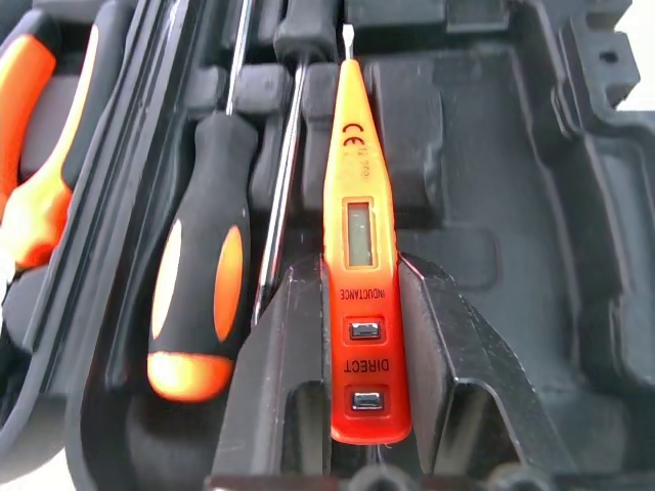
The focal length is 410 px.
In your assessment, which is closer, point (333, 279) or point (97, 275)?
point (333, 279)

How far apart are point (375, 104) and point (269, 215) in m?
0.048

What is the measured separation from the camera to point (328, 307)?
7.3 centimetres

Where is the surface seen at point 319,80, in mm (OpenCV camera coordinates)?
(-3, -55, 133)

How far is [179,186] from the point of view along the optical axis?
4.90 inches

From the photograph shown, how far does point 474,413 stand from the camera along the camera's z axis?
5.9cm

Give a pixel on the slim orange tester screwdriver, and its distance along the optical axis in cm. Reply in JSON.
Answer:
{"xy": [359, 246], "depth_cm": 9.0}

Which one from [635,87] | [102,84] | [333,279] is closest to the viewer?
[333,279]

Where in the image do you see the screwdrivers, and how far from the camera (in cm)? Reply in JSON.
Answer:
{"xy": [200, 296], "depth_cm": 10.7}

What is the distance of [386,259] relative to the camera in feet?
0.291

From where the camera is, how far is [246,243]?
0.118 metres

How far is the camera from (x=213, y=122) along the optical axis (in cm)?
13.0

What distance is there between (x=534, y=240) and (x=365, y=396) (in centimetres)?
7.3

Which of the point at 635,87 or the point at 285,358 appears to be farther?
the point at 635,87

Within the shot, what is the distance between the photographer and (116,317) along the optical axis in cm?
10.8

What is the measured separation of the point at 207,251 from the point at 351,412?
0.192ft

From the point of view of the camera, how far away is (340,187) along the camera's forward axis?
0.098 metres

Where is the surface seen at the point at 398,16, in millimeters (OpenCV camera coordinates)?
(26, -83, 145)

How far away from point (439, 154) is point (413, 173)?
0.039 ft
